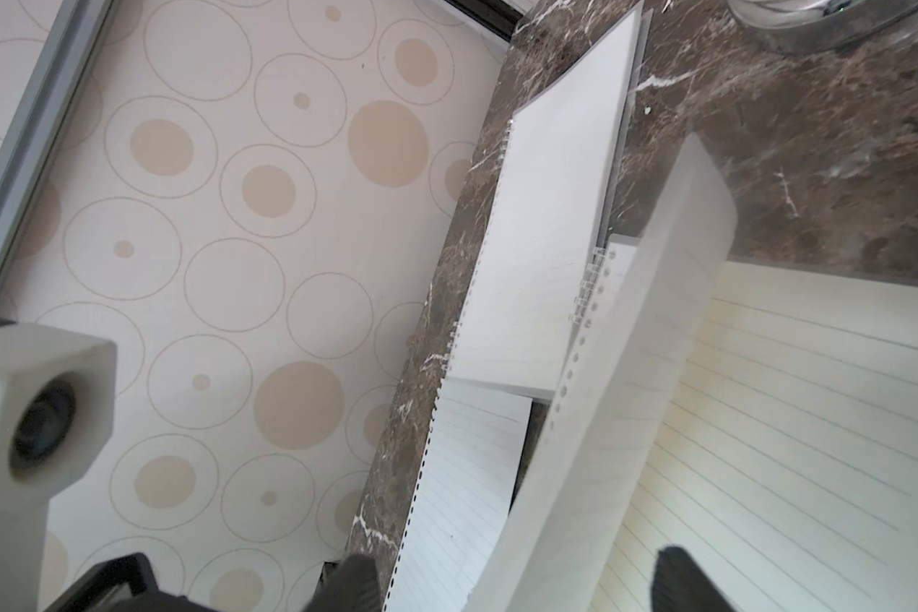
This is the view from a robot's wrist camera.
If we only count the gripper's forward direction, how far is the lined page seen at (843, 388) from the fingertips in inches? Format: JSON
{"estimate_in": 2.4}
How far off is the small notebook seen at (511, 343) from the hand's fingertips in inches? Format: JSON
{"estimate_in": 10.1}
Estimate the left/right move needed to align the gripper with the lined page seen at (843, 388). Report lengths in inches. Format: JSON Positive means left.
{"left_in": -4.0}
